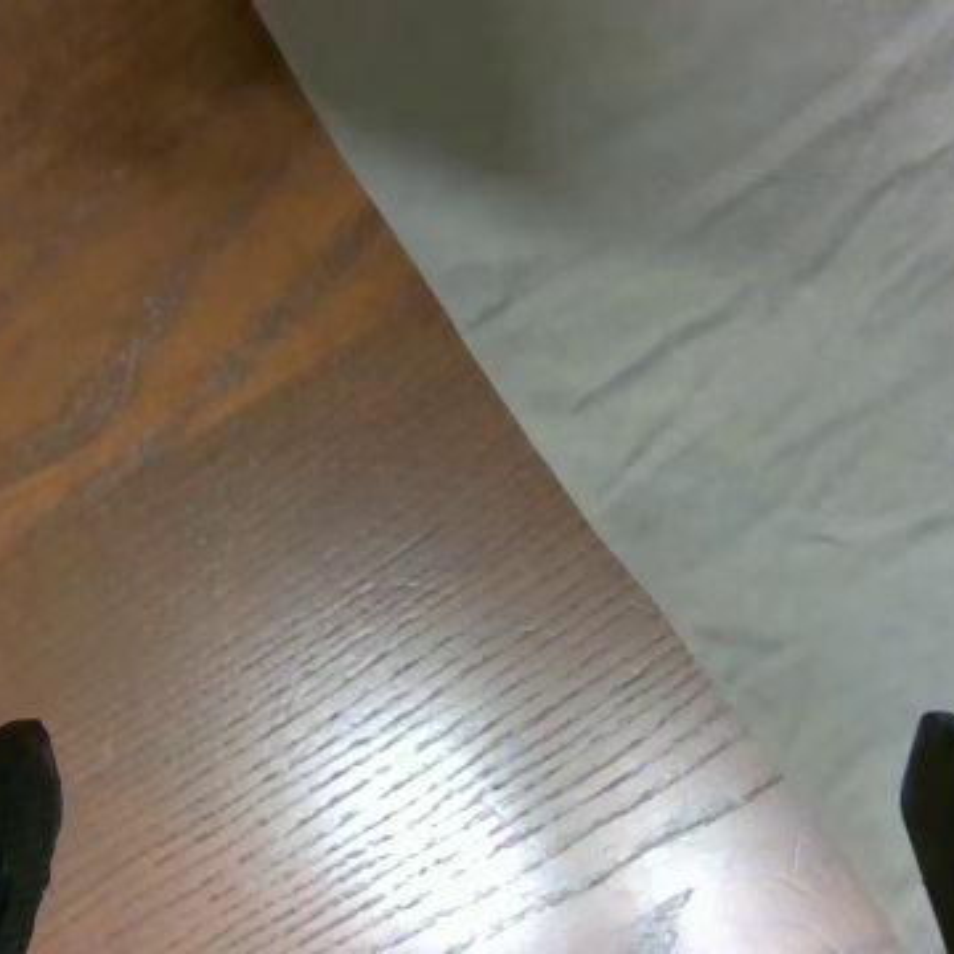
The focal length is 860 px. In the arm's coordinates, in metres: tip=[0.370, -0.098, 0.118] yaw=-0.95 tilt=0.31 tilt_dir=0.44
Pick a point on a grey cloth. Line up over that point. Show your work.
Grey cloth: pixel (873, 255)
Spot straight below the gripper: (448, 550)
Error right in the image: about 0.094 m
Error up in the image: about 0.072 m
Image right, in the arm's axes = (cos(yaw), sin(yaw)) = (cos(-0.95), sin(-0.95)) = (0.582, -0.813)
Image up, in the arm's axes = (-sin(yaw), cos(yaw)) = (0.813, 0.582)
Move = error right * image right + error up * image up = 0.094 * (0.582, -0.813) + 0.072 * (0.813, 0.582) = (0.113, -0.035) m
Target = tip + move = (0.370, -0.098) + (0.113, -0.035) = (0.483, -0.133) m
Distance to move = sqrt(0.113^2 + (-0.035)^2) = 0.118 m
Lined up before the move (within 0.02 m)? 0.118 >= 0.02, so no
